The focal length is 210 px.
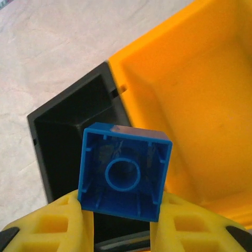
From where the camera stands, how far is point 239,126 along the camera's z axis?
203 mm

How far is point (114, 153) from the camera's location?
85 millimetres

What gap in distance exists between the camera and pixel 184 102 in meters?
0.229

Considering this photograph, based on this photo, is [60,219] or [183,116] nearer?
[60,219]

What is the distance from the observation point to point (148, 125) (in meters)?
0.175

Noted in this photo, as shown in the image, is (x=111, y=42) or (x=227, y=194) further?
(x=111, y=42)

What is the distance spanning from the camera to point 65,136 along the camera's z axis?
258 millimetres

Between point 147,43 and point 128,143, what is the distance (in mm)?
119

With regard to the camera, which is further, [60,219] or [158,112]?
[158,112]

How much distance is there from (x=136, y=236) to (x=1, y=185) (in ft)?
1.025

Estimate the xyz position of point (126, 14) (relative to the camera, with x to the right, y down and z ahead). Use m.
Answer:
(0.000, -0.152, 0.278)

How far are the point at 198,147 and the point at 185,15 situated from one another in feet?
0.415

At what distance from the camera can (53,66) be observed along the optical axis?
334 millimetres

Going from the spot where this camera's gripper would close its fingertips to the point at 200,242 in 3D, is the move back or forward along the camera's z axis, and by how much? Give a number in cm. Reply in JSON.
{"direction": "back", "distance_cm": 3.5}

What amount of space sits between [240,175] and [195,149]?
4.8 cm

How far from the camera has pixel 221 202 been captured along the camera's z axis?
0.192m

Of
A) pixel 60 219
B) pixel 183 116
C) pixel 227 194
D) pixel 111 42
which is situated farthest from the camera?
pixel 111 42

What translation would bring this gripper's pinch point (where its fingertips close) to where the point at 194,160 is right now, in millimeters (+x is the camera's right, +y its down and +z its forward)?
(74, 1, 127)

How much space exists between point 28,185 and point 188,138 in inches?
10.76

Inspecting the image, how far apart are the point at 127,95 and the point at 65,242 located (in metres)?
0.136

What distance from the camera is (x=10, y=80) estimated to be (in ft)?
1.264

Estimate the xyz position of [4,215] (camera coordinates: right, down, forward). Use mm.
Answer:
(-221, 164, 362)

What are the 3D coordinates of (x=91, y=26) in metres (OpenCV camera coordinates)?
(-0.052, -0.148, 0.304)

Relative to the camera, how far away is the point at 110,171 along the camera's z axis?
0.083 meters

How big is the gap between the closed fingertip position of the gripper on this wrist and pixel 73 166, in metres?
0.177

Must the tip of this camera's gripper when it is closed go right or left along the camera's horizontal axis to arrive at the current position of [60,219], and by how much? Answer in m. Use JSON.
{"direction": "left", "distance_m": 0.020}

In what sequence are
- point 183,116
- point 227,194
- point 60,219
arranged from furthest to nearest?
1. point 183,116
2. point 227,194
3. point 60,219
